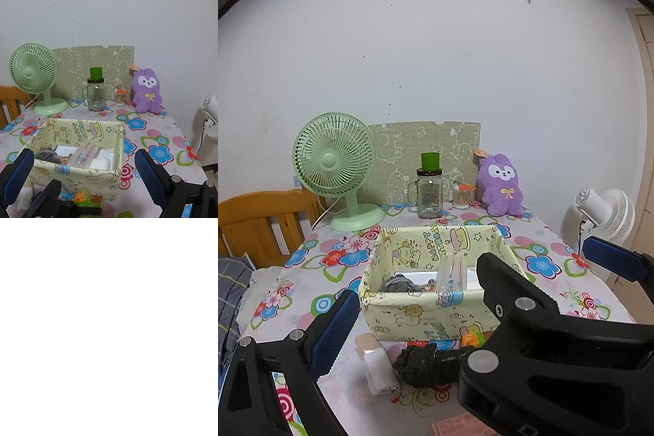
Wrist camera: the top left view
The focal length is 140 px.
The surface at (86,101) and the fabric bin at (85,173): which is further from the camera? Answer: Measured from the camera, the farther of the surface at (86,101) and the fabric bin at (85,173) is the surface at (86,101).
Please estimate how far the surface at (71,181) lies from the surface at (33,91). (in centimeters) Answer: distance from the surface at (71,181) to the surface at (33,91) is roughly 42.9 centimetres
Depth comparison between the surface at (71,181) and the surface at (33,91): which is farther? Answer: Between the surface at (71,181) and the surface at (33,91), the more distant from the lens is the surface at (33,91).
Compute the depth of the surface at (166,99) in camera coordinates. (in centimeters) Answer: As far as I can tell, the surface at (166,99) is 71.6 centimetres from the camera.
Is the surface at (145,45) or is the surface at (140,170) the farther one from the camera? Answer: Checking the surface at (145,45) against the surface at (140,170), the farther from the camera turns out to be the surface at (145,45).
